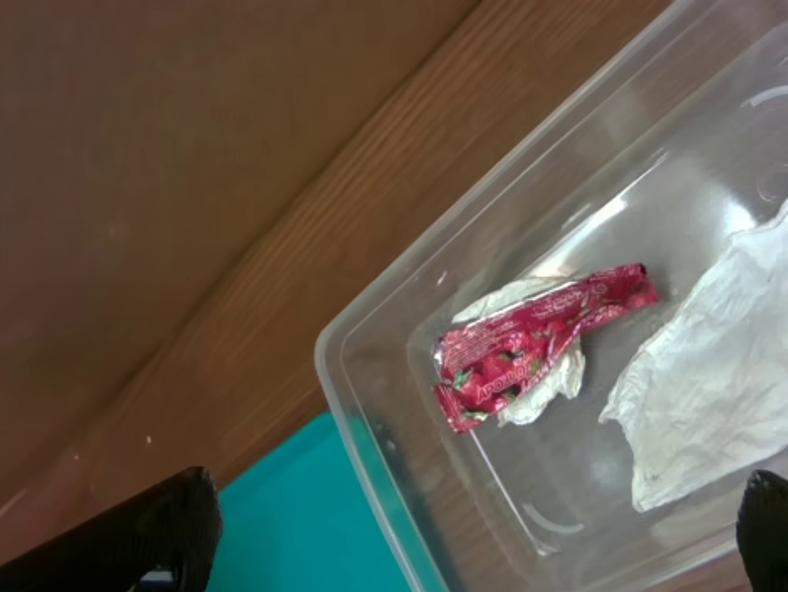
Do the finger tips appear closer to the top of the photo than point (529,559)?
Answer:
yes
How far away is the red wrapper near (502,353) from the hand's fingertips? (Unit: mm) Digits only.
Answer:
222
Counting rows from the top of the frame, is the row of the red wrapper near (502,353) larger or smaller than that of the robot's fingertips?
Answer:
smaller
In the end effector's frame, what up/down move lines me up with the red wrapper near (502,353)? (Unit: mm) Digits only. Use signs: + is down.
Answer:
88
